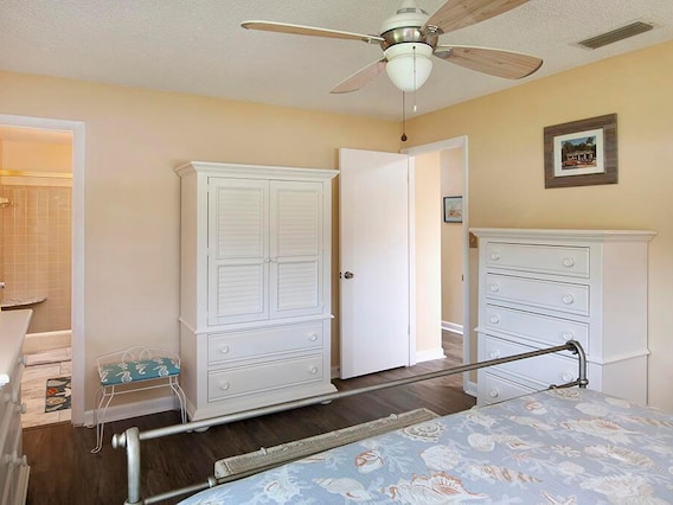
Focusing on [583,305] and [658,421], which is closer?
[658,421]

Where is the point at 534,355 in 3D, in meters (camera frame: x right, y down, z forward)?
(0.91, 0.47, 2.11)

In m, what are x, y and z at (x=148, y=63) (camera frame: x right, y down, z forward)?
(-1.18, -1.19, 2.91)

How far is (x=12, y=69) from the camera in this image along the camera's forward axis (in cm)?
299

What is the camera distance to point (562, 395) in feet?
6.13

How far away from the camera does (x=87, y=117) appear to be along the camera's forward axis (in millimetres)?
3254

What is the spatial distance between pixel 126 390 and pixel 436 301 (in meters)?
3.08

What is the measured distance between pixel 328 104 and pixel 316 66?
3.21 feet

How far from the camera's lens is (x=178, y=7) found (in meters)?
2.19

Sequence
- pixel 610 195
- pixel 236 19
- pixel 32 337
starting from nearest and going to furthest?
pixel 236 19, pixel 610 195, pixel 32 337

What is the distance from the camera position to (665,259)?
2.66 meters

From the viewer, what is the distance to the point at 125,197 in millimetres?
3385

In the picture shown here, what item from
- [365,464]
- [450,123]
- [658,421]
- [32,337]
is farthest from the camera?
[32,337]

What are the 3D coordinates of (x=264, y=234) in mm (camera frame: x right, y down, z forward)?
(-528, -135, 3412)

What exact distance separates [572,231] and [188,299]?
2.57 metres

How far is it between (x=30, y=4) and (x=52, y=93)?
1137 millimetres

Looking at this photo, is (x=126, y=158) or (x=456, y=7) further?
(x=126, y=158)

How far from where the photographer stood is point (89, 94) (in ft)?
10.7

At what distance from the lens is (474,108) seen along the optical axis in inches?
150

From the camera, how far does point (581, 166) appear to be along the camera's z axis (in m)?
3.06

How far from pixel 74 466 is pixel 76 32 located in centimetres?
242

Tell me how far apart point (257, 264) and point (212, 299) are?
0.40m
